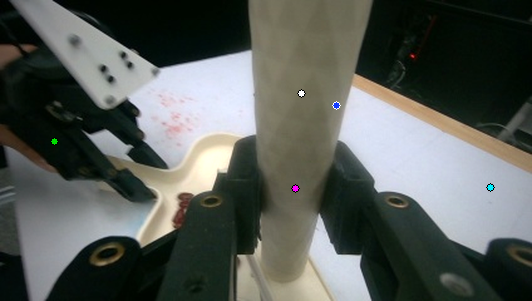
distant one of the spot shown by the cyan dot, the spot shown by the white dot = spot shown by the cyan dot
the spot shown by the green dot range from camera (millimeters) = 188
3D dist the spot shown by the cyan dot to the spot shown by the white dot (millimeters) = 367
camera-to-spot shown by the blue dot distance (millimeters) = 69
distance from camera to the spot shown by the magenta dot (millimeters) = 85
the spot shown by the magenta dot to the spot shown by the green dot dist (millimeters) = 188
